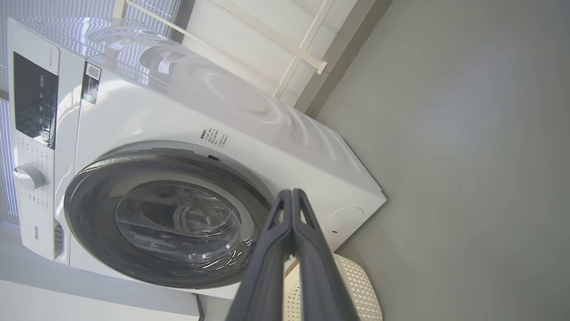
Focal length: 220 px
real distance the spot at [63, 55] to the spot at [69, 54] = 0.3 in
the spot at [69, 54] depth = 10.9 in
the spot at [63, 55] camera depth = 10.9 in
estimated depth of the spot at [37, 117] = 11.8 in
